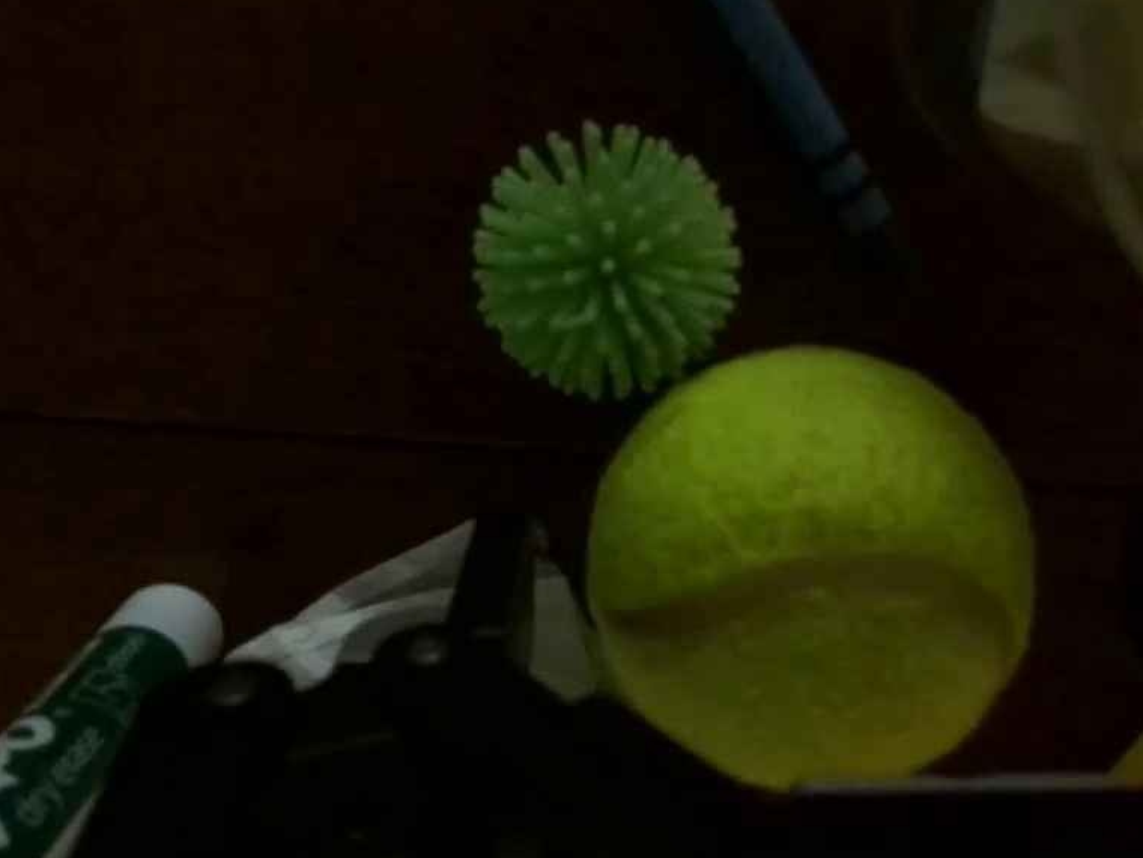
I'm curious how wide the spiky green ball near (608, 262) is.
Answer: I'd put it at 1.5in.
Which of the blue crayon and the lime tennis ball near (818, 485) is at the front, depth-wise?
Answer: It looks like the lime tennis ball is nearer.
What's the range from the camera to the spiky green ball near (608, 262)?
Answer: Somewhere near 6.2in.
